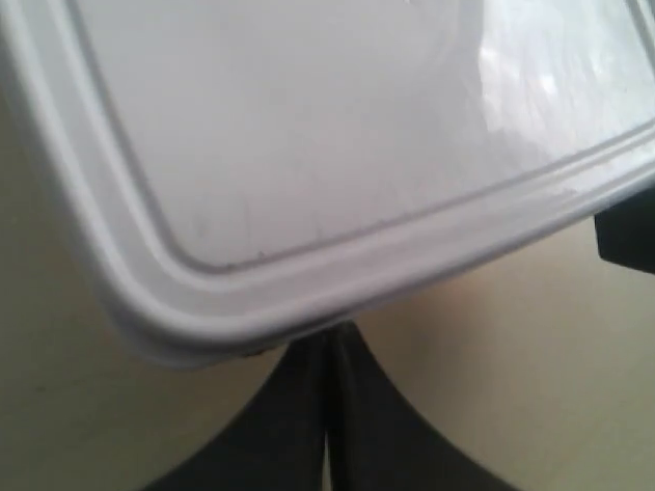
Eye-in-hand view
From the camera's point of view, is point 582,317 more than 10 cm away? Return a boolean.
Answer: True
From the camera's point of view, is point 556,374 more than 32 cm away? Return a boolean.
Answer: False
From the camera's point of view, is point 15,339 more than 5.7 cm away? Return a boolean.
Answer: True
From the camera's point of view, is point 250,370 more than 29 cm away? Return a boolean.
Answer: False
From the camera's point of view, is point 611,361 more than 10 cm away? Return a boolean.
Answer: True
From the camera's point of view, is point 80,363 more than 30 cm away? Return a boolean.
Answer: False
